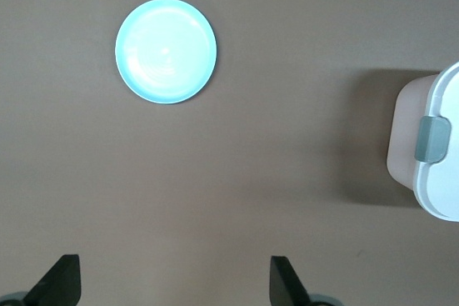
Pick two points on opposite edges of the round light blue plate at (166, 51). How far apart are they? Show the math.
Real size ≈ 18.8 cm
Edges: (114, 51), (217, 51)
Size in the image = 217 - 114 = 103 px
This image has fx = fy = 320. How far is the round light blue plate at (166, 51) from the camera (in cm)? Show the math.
Distance = focal length · real size / size in the image = 320 · 18.8 / 103 = 58.4 cm
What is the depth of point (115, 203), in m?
0.659
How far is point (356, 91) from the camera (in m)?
0.595
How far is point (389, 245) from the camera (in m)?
0.640
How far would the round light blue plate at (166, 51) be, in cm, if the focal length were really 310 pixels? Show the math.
Distance = focal length · real size / size in the image = 310 · 18.8 / 103 = 56.6 cm
